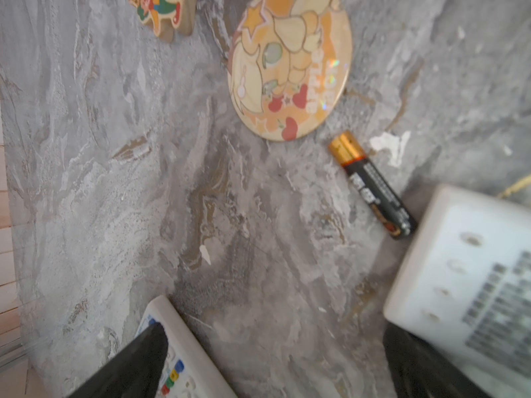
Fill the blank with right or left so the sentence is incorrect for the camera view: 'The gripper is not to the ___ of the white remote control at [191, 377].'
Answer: right
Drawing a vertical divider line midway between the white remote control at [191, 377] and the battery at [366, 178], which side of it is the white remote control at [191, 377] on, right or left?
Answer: left
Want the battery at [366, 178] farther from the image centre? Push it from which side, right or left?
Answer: left
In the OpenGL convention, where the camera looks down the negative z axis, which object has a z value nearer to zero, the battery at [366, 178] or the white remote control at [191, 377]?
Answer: the battery
